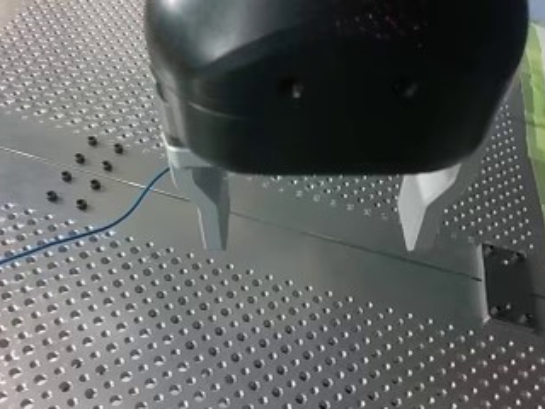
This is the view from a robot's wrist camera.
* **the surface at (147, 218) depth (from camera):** 52.0 centimetres.
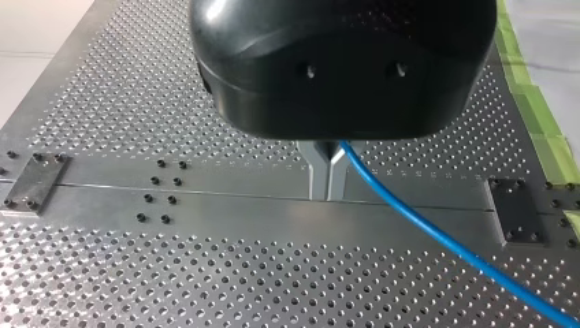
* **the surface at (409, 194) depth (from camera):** 55.2 centimetres.
